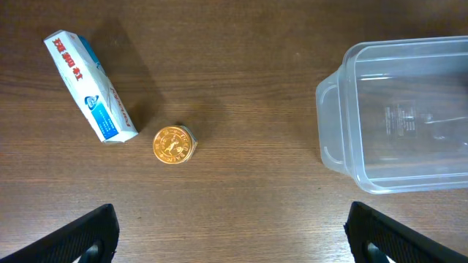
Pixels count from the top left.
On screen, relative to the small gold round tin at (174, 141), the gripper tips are lower.
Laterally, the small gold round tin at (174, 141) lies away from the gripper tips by 2.4in to the left.
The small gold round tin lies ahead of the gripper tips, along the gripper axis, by 5.5in.
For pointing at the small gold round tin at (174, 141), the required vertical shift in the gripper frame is down.
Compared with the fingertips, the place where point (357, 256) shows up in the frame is lower.
